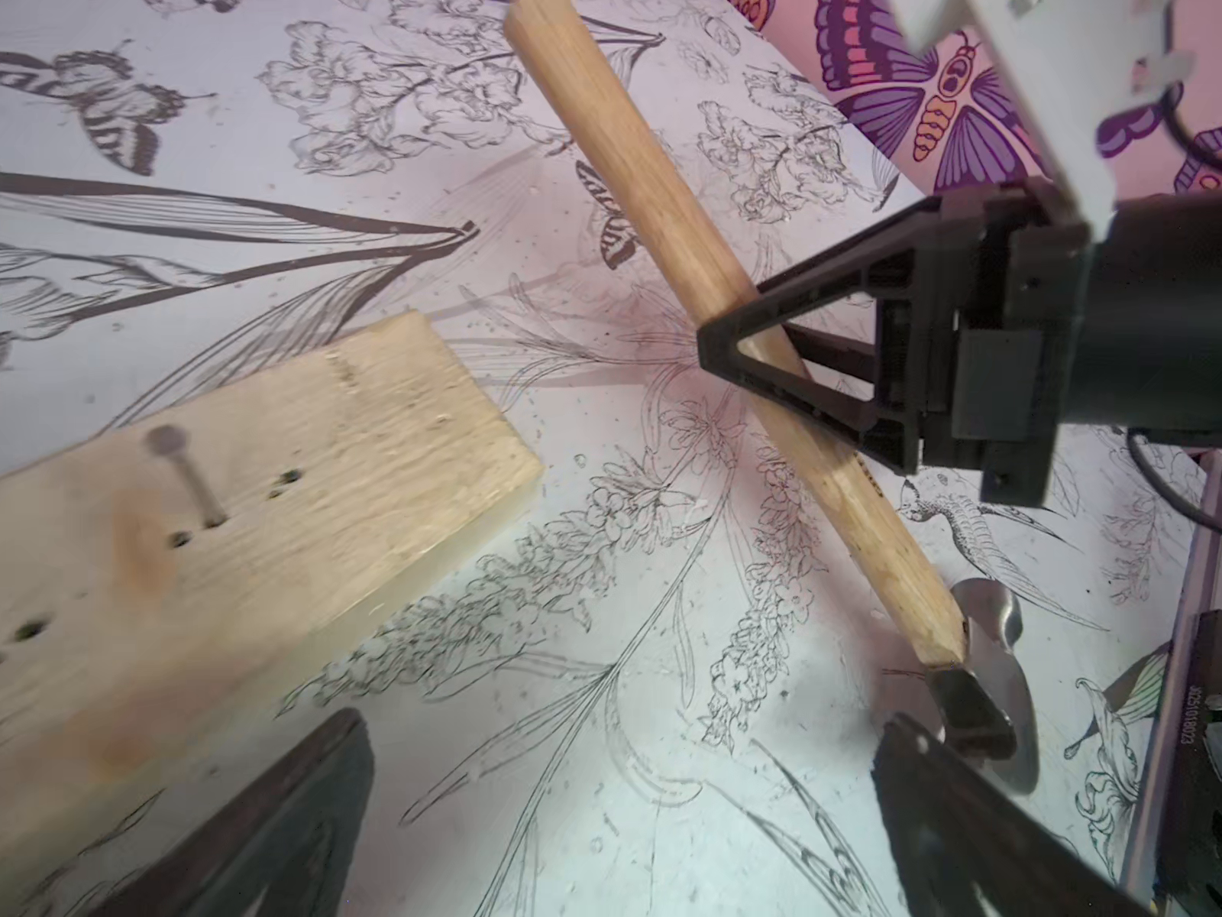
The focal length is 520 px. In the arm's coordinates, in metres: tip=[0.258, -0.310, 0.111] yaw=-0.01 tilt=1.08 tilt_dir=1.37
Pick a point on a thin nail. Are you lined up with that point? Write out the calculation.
Thin nail: at (169, 437)
Going straight down, the gripper lands at: (525, 771)
Gap right in the picture: about -0.120 m
Gap up in the picture: about 0.075 m
Picture right, in the arm's axes = (cos(yaw), sin(yaw)) = (cos(-0.01), sin(-0.01)) = (1.000, -0.010)
Picture up, in the arm's axes = (-sin(yaw), cos(yaw)) = (0.010, 1.000)
Move = gap right * picture right + gap up * picture up = -0.120 * (1.000, -0.010) + 0.075 * (0.010, 1.000) = (-0.119, 0.076) m
Target = tip + move = (0.258, -0.310) + (-0.119, 0.076) = (0.139, -0.234) m
Distance to move = sqrt((-0.119)^2 + 0.076^2) = 0.141 m
Lined up (within 0.02 m)? 0.141 >= 0.02, so no
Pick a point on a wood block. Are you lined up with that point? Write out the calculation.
Wood block: at (117, 635)
Going straight down, the gripper lands at: (525, 771)
Gap right in the picture: about -0.110 m
Gap up in the picture: about 0.023 m
Picture right, in the arm's axes = (cos(yaw), sin(yaw)) = (cos(-0.01), sin(-0.01)) = (1.000, -0.010)
Picture up, in the arm's axes = (-sin(yaw), cos(yaw)) = (0.010, 1.000)
Move = gap right * picture right + gap up * picture up = -0.110 * (1.000, -0.010) + 0.023 * (0.010, 1.000) = (-0.110, 0.024) m
Target = tip + move = (0.258, -0.310) + (-0.110, 0.024) = (0.148, -0.286) m
Distance to move = sqrt((-0.110)^2 + 0.024^2) = 0.113 m
Lined up (within 0.02 m)? 0.113 >= 0.02, so no
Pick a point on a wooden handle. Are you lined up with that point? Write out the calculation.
Wooden handle: at (560, 55)
Going straight down, the gripper lands at: (525, 771)
Gap right in the picture: about -0.030 m (as if seen from straight overhead; perspective puts the point's pixel right of the landing spot)
Gap up in the picture: about 0.192 m
Picture right, in the arm's axes = (cos(yaw), sin(yaw)) = (cos(-0.01), sin(-0.01)) = (1.000, -0.010)
Picture up, in the arm's axes = (-sin(yaw), cos(yaw)) = (0.010, 1.000)
Move = gap right * picture right + gap up * picture up = -0.030 * (1.000, -0.010) + 0.192 * (0.010, 1.000) = (-0.028, 0.192) m
Target = tip + move = (0.258, -0.310) + (-0.028, 0.192) = (0.230, -0.118) m
Distance to move = sqrt((-0.028)^2 + 0.192^2) = 0.194 m
Lined up (within 0.02 m)? 0.194 >= 0.02, so no
